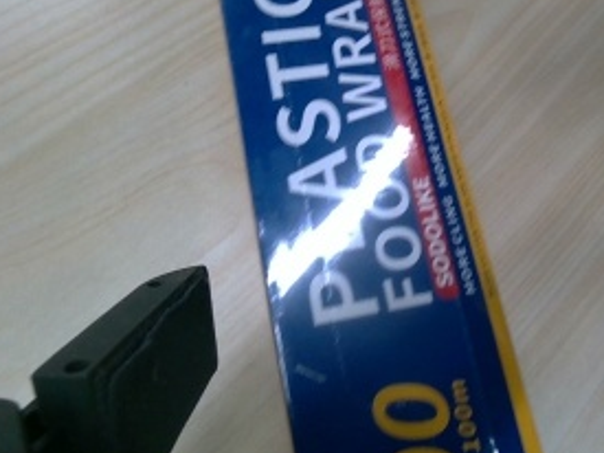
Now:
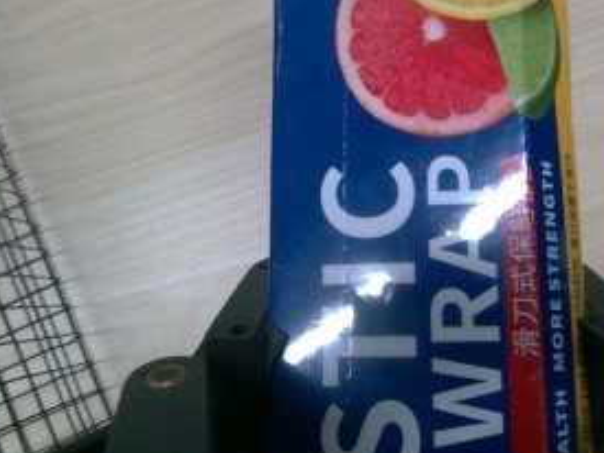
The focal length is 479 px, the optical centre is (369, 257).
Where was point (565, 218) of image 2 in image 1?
moved
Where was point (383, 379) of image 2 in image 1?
moved
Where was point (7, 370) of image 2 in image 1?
out of view
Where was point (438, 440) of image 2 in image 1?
moved
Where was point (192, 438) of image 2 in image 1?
on the gripper
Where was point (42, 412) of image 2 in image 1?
out of view
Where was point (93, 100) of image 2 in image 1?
out of view
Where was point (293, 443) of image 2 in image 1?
moved
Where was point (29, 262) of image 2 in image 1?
out of view
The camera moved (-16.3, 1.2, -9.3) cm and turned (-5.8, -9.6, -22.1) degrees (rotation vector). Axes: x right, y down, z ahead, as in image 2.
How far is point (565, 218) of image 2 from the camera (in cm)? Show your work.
Match in image 1: it moved, so can't triangulate
Estimated depth: about 7.9 cm
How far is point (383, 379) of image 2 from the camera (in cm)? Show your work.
Match in image 1: it moved, so can't triangulate
Estimated depth: about 7.4 cm
